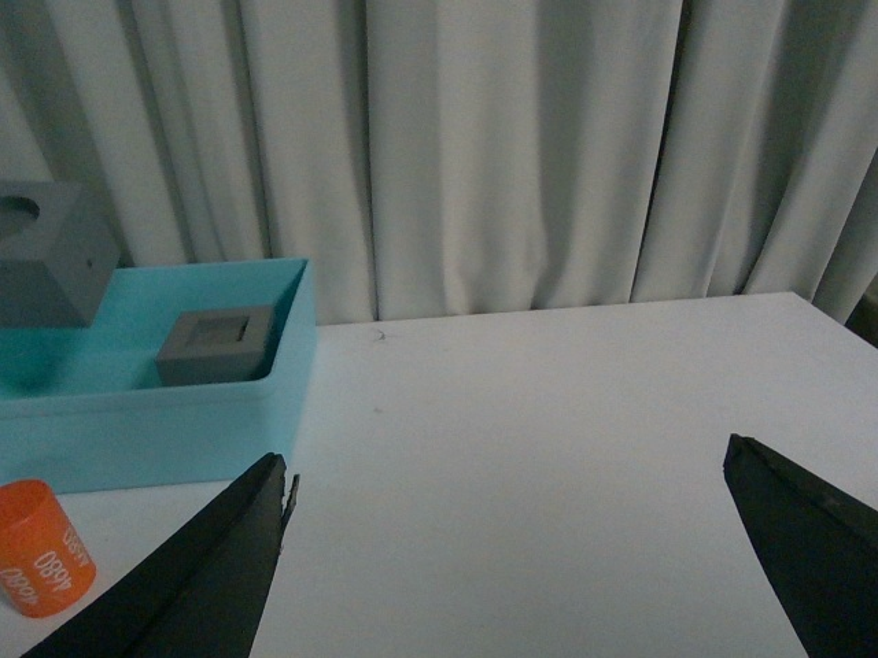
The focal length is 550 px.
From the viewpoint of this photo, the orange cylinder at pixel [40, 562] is 339 millimetres away.
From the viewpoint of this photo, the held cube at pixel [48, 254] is 341 millimetres away.
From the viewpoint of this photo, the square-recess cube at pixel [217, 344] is 487 millimetres away.
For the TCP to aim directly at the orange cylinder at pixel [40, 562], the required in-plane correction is 259 millimetres to the left and 224 millimetres down.
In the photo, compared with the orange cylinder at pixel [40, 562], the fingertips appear higher.
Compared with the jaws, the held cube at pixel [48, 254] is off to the left.
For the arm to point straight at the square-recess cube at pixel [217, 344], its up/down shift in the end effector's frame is 181 millimetres down.
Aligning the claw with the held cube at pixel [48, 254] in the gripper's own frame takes 256 millimetres to the left and 57 millimetres down.
